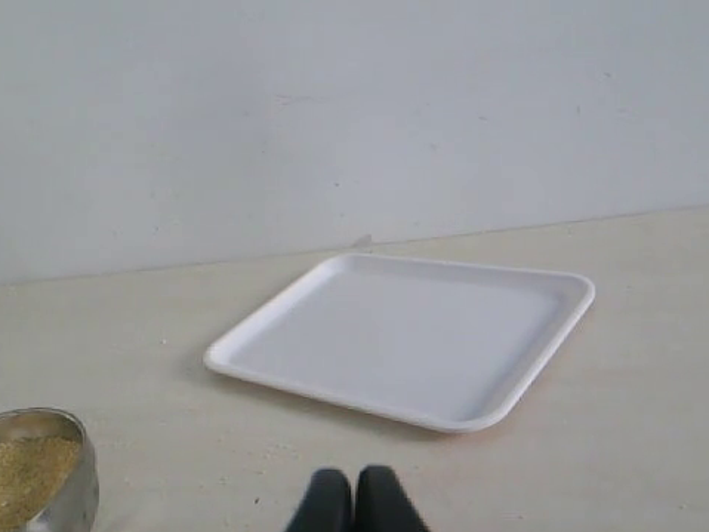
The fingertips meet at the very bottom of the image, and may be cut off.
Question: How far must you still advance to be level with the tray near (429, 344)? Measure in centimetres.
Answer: 38.9 centimetres

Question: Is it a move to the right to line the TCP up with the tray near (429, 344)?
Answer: yep

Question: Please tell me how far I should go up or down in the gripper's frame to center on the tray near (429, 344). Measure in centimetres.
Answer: down: 12.7 centimetres

